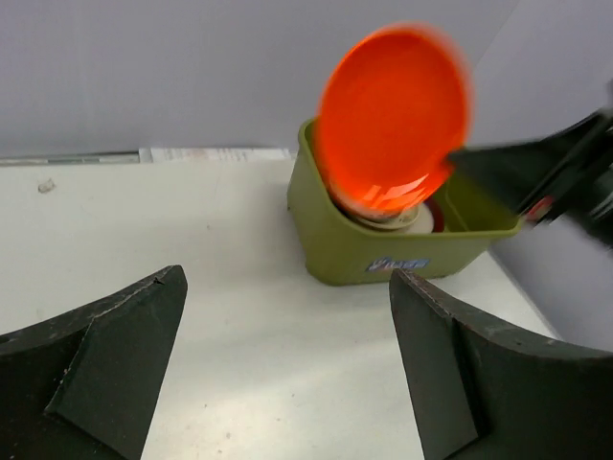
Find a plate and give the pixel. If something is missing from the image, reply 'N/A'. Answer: <394, 115>
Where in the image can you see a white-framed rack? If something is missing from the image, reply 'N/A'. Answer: N/A
